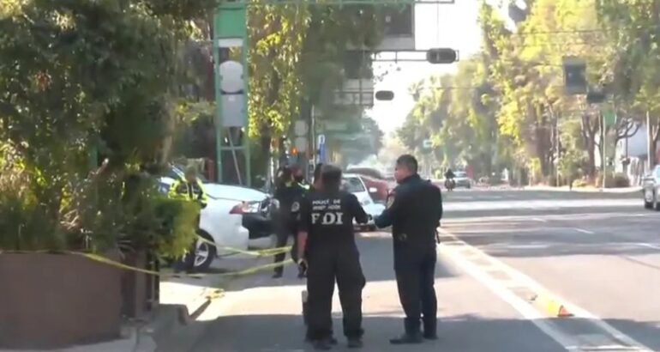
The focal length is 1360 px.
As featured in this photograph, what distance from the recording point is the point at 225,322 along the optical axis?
1474cm

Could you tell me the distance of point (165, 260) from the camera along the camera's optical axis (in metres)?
15.0

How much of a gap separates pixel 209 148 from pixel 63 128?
25.5 metres

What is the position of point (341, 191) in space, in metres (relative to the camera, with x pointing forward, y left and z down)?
(12.19, -0.10, 0.14)

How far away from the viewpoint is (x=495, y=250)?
25.0 meters

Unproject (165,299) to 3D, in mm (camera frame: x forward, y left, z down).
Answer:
(16391, 1979, 1483)

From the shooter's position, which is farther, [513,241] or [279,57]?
[279,57]

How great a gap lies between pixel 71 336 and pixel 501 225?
24243 millimetres

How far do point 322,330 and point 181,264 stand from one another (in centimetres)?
775

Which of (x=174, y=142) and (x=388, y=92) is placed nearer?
(x=174, y=142)

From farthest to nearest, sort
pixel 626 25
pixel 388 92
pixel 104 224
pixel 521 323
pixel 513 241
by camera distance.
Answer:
pixel 388 92, pixel 626 25, pixel 513 241, pixel 521 323, pixel 104 224

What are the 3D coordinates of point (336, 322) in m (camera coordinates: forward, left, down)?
(14.34, -0.07, 1.54)

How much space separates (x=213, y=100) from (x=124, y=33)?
2272cm

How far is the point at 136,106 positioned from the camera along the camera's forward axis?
11945mm

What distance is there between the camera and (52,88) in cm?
1142

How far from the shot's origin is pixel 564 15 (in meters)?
71.3

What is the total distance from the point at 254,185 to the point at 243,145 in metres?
4.96

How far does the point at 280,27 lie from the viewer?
122ft

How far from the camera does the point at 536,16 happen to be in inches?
3125

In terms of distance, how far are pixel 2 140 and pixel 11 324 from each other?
5.15ft

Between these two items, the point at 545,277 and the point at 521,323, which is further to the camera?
the point at 545,277

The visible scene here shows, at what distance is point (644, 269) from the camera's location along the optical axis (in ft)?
65.5

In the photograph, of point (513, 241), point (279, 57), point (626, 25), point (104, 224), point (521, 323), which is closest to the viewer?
point (104, 224)
